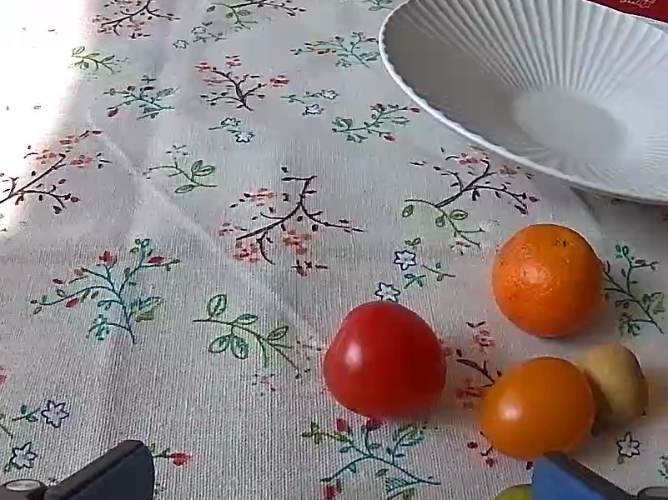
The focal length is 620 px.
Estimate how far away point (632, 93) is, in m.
0.320
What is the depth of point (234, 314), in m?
0.218
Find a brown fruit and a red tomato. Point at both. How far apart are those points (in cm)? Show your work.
Brown fruit: at (614, 382), depth ~ 18.9 cm
Red tomato: at (384, 358), depth ~ 18.1 cm
Offset across the image ~ 7.7 cm
Depth offset = 18.9 - 18.1 = 0.8 cm
Distance = sqrt(offset across the image**2 + depth offset**2) = sqrt(7.7**2 + 0.8**2) = 7.7 cm
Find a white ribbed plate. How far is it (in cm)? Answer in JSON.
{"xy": [579, 98], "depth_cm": 32.4}
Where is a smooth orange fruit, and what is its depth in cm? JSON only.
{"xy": [537, 407], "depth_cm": 17.9}
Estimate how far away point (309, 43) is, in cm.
35.1
